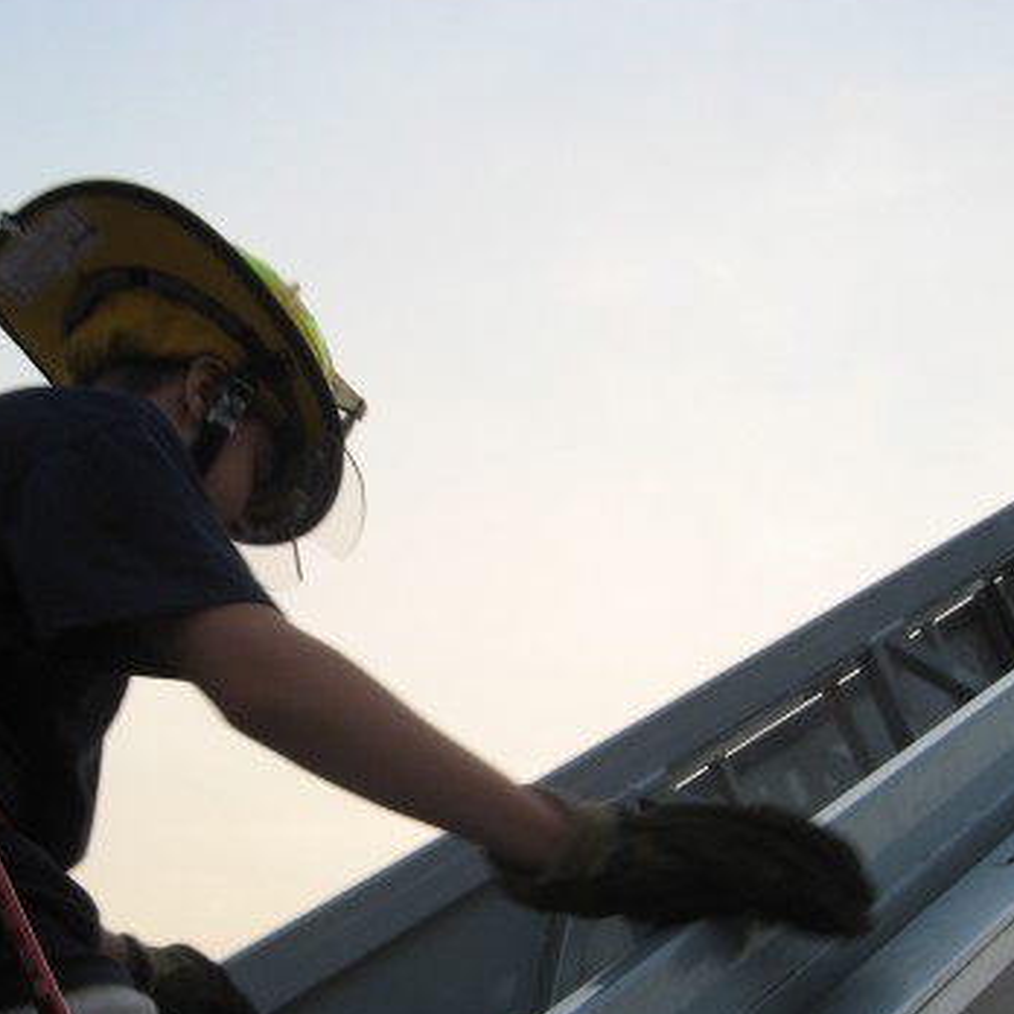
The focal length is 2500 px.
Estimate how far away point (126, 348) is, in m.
1.963
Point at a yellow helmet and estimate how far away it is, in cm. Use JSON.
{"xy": [173, 310], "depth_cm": 197.7}
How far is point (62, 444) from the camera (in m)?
1.651
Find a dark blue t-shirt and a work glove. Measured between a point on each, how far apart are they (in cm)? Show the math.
Dark blue t-shirt: at (10, 633), depth ≈ 168.6 cm
Work glove: at (697, 866), depth ≈ 154.2 cm
Offset across the image ≈ 46.2 cm
Depth offset = 168.6 - 154.2 = 14.4 cm
Total distance = √(offset across the image² + depth offset²) = √(46.2² + 14.4²) = 48.4 cm
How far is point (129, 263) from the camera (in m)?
2.048
